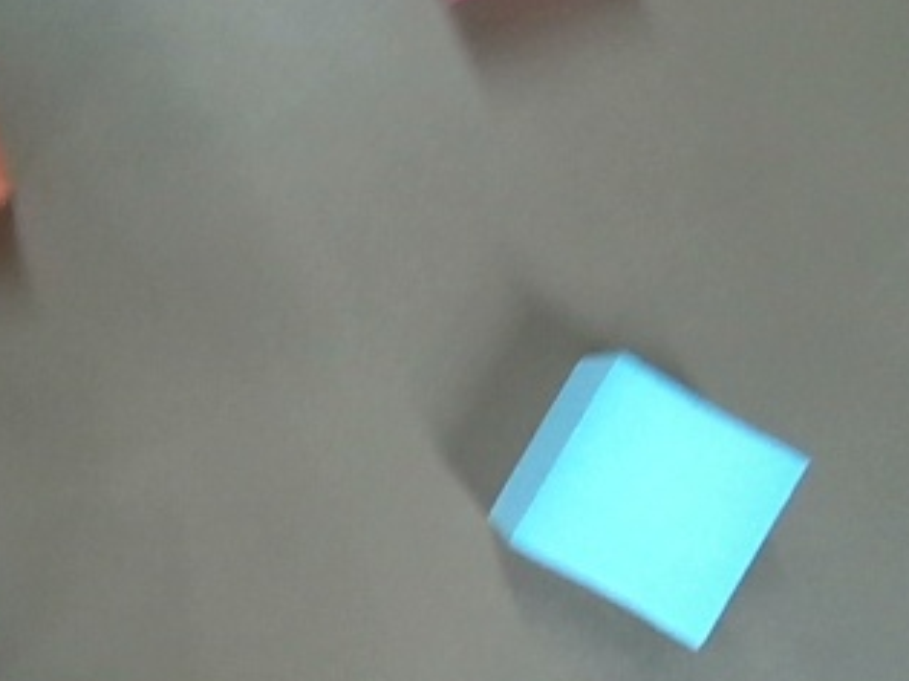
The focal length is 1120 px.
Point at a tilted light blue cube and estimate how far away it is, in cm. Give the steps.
Location: (653, 500)
Opposite edges: (590, 589), (701, 400)
Size in the image = sqrt((701 - 590)^2 + (589 - 400)^2) = 219 px
True size ≈ 6.0 cm
Distance from the camera = focal length * true size / size in the image = 1120 * 6.0 / 219 = 30.7 cm
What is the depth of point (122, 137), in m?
0.367
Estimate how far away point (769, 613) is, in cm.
36.7
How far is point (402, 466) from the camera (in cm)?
36.8
